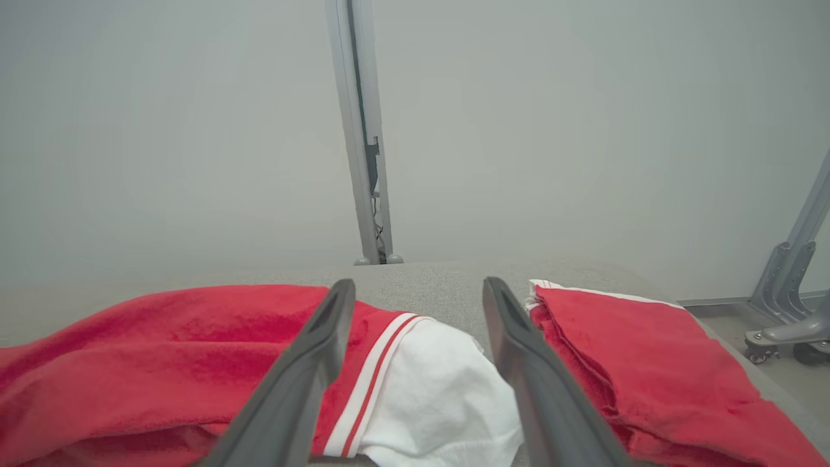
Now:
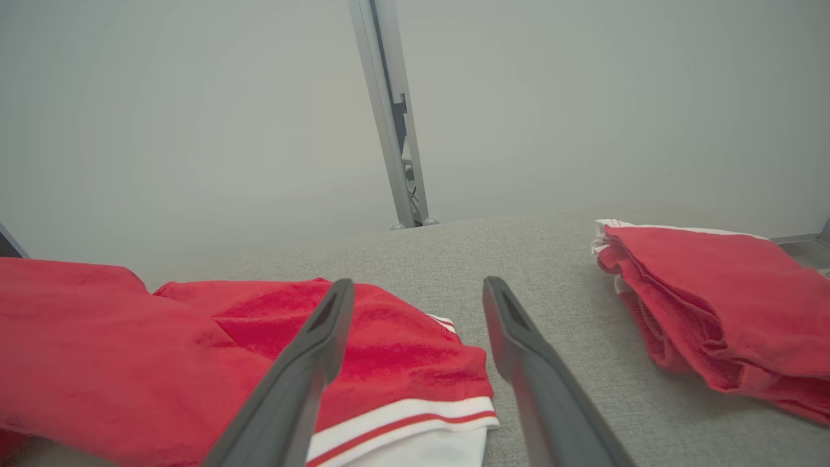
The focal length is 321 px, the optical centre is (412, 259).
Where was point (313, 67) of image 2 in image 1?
[292, 101]
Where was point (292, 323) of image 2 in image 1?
[224, 360]
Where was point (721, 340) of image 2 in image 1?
[615, 406]
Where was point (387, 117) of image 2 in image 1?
[359, 154]
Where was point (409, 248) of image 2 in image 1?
[362, 286]
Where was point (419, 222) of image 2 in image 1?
[383, 258]
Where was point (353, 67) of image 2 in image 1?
[331, 107]
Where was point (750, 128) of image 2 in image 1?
[689, 198]
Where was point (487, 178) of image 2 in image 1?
[451, 222]
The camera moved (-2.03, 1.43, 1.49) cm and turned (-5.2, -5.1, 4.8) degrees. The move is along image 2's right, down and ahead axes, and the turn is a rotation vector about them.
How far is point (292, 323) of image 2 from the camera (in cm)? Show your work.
In image 1: (224, 360)
Lens distortion: small
Corrected for the turn = (224, 360) rotated by (5.2, 5.1, -4.8) degrees = (272, 338)
Parallax in x = 272 - 292 = -20 px
Pixels from centre = 272 - 412 = -140 px
Depth = (focal length × move right - pixels from centre × move ahead) / parallax = (321 × (-2.03) - (-140) × 1.49) / (-20) = (-651.63 - (-208.6)) / (-20) = -443.03 / (-20) = 22.2 cm
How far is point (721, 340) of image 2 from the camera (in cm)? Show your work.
In image 1: (615, 406)
Lens distortion: too large to triangulate
Estimated depth ≈ 14.6 cm
